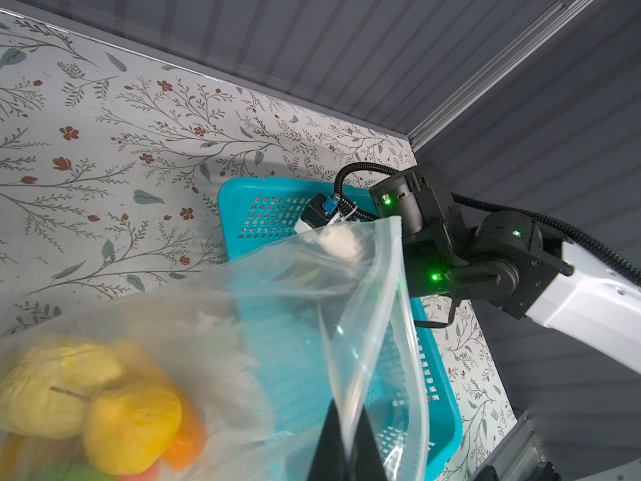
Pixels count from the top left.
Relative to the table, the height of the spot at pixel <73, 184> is 0.0 inches.
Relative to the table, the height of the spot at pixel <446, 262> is 8.7 inches.
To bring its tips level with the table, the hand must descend 11.1 inches.
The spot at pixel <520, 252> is 11.1 inches above the table.
